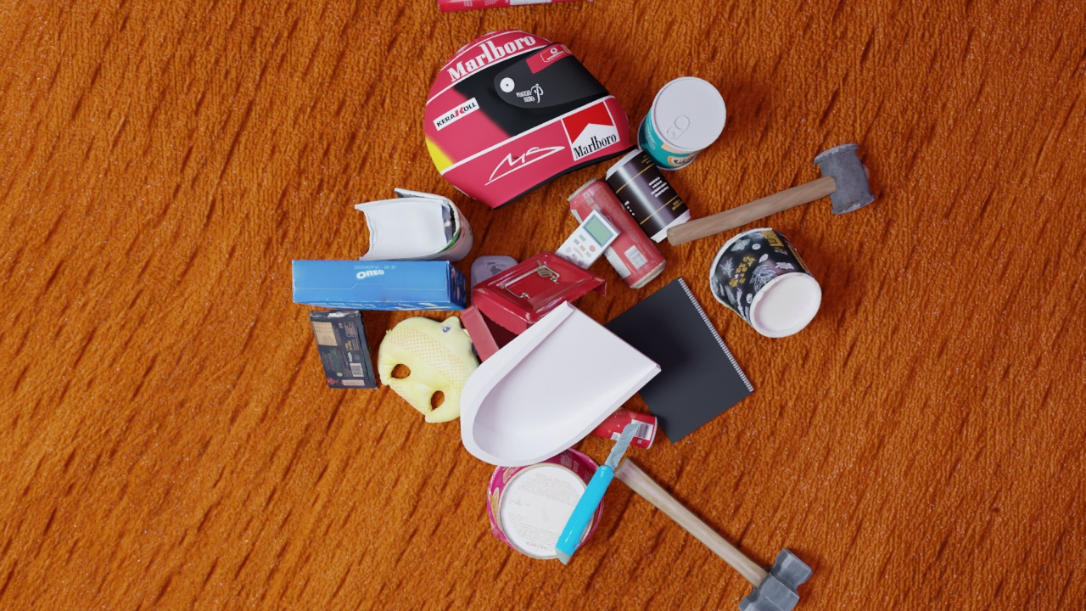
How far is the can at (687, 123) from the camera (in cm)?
111.2
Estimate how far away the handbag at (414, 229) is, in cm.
108.4
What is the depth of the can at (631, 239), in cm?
115.0
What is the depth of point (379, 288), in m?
1.034
